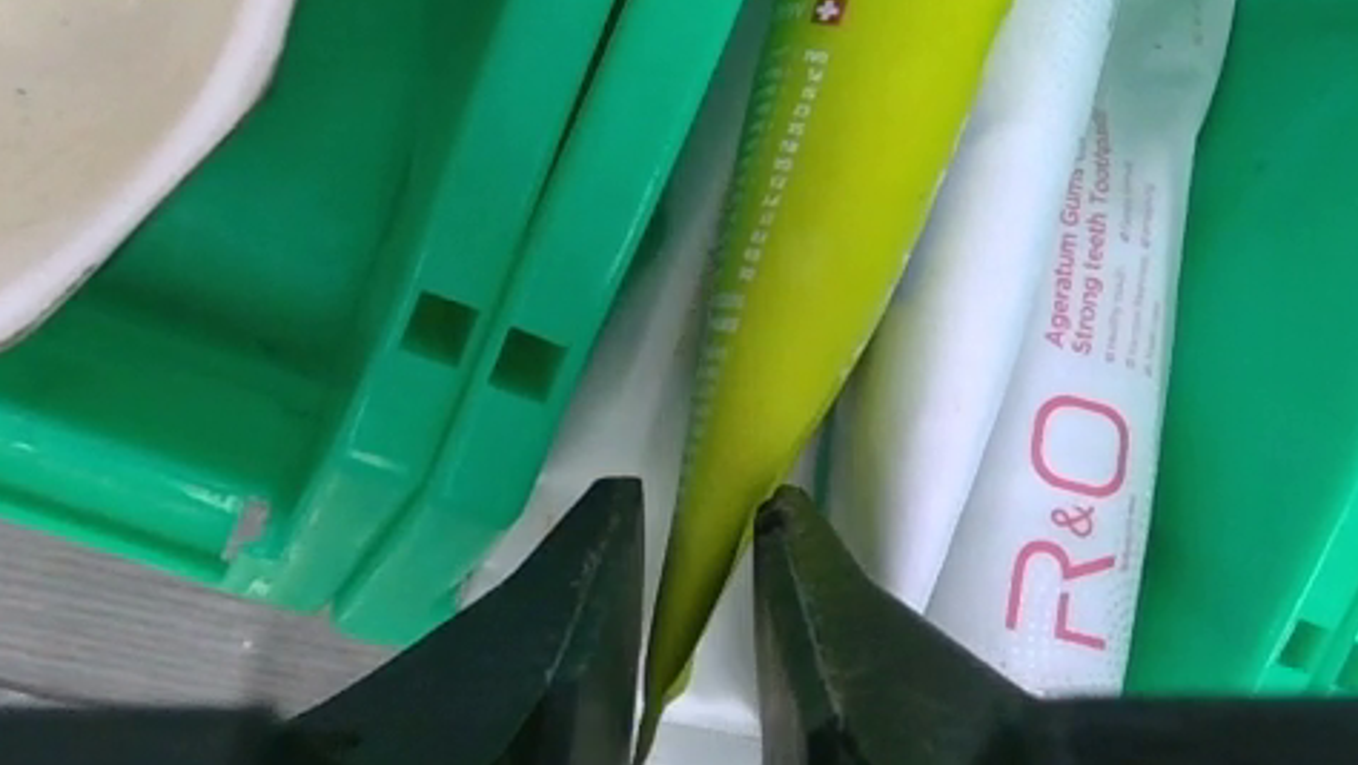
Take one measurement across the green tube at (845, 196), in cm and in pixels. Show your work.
Physical size ≈ 2.2 cm
Edges: (741, 163), (925, 221)
Size in pixels = √((925 - 741)² + (221 - 163)²) = 193 px
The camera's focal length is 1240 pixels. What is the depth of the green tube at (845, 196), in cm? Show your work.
Distance from the camera = focal length × physical size / size in pixels = 1240 × 2.2 / 193 = 14.1 cm
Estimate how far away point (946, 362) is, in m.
0.16
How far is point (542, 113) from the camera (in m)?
0.13
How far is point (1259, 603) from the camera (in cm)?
16.6
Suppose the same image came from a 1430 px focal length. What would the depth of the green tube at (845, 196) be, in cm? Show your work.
Distance from the camera = focal length × physical size / size in pixels = 1430 × 2.2 / 193 = 16.3 cm
